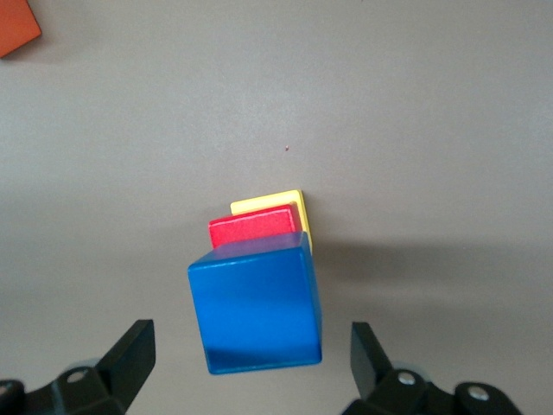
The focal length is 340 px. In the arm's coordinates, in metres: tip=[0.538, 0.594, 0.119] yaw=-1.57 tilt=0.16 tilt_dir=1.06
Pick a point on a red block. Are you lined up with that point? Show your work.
Red block: at (279, 220)
Where the gripper would land: (256, 330)
Error right in the image ≈ 0.009 m
Error up in the image ≈ 0.053 m
Image right, in the arm's axes = (cos(yaw), sin(yaw)) = (cos(-1.57), sin(-1.57)) = (0.001, -1.000)
Image up, in the arm's axes = (-sin(yaw), cos(yaw)) = (1.000, 0.001)
Move = error right × image right + error up × image up = 0.009 × (0.001, -1.000) + 0.053 × (1.000, 0.001) = (0.053, -0.009) m
New position = tip + move = (0.538, 0.594) + (0.053, -0.009) = (0.591, 0.585) m
Distance to move = √(0.053² + (-0.009)²) = 0.054 m
Lined up (within 0.02 m)? 0.054 ≥ 0.02, so no
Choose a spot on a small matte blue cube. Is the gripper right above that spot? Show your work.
Small matte blue cube: at (254, 285)
Where the gripper would land: (256, 330)
Error right in the image ≈ 0.005 m
Error up in the image ≈ 0.029 m
Image right, in the arm's axes = (cos(yaw), sin(yaw)) = (cos(-1.57), sin(-1.57)) = (0.001, -1.000)
Image up, in the arm's axes = (-sin(yaw), cos(yaw)) = (1.000, 0.001)
Move = error right × image right + error up × image up = 0.005 × (0.001, -1.000) + 0.029 × (1.000, 0.001) = (0.029, -0.005) m
New position = tip + move = (0.538, 0.594) + (0.029, -0.005) = (0.567, 0.589) m
Distance to move = √(0.029² + (-0.005)²) = 0.029 m
Lined up (within 0.02 m)? 0.029 ≥ 0.02, so no
